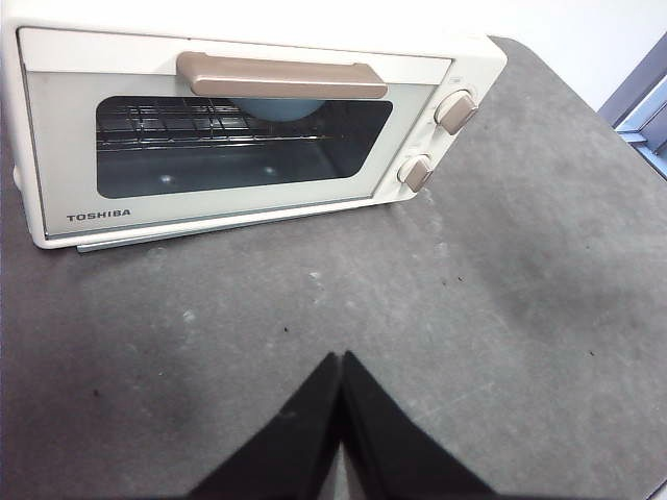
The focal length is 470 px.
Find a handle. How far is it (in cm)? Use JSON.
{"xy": [225, 77], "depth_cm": 26.5}
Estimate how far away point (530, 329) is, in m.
0.522
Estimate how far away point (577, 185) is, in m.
0.772
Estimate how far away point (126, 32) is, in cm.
24.6
